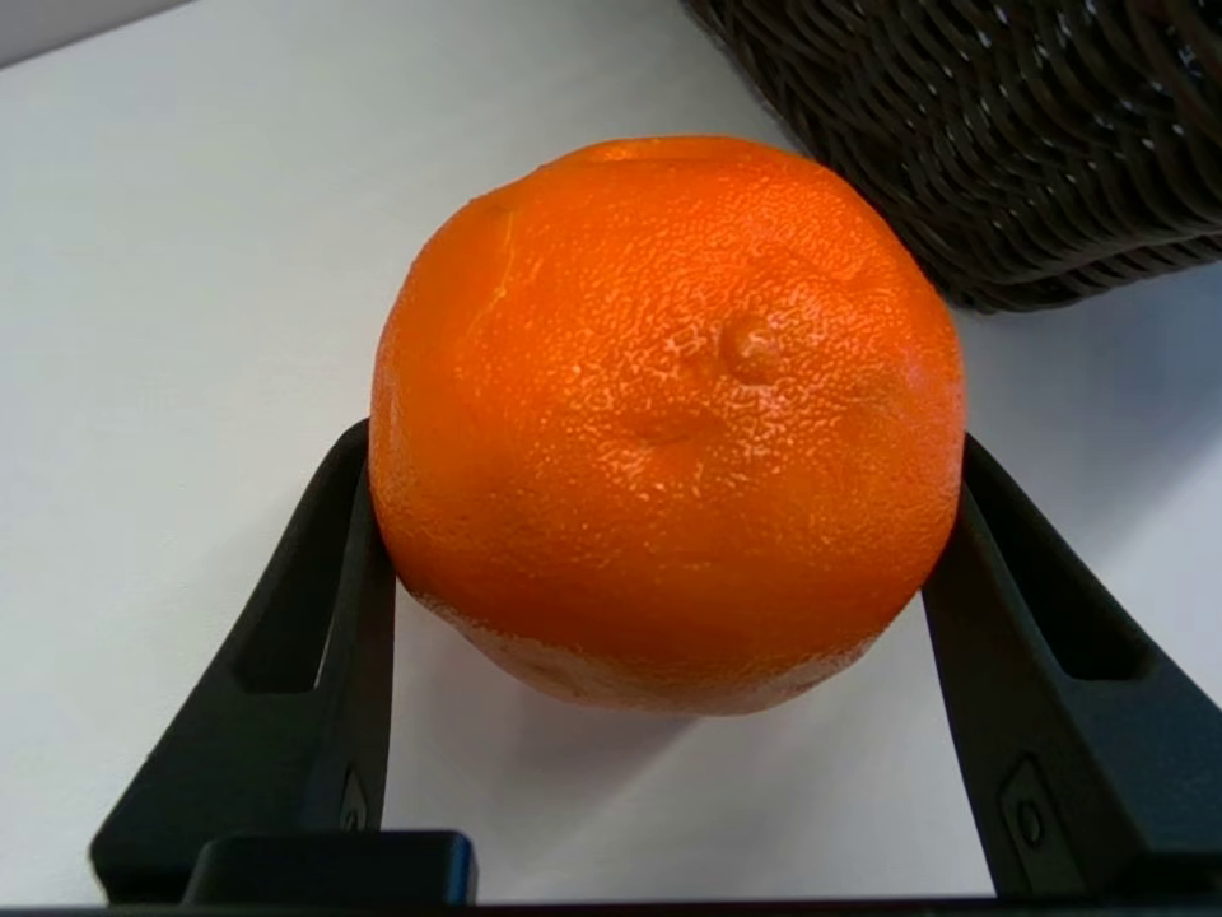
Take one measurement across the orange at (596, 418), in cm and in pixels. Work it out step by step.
Physical size: about 6.5 cm
Edges: (371, 404), (962, 441)
Size in the image = sqrt((962 - 371)^2 + (441 - 404)^2) = 592 px
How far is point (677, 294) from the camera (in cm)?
7.8
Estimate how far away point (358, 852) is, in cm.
6.2
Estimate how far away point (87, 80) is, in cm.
16.9
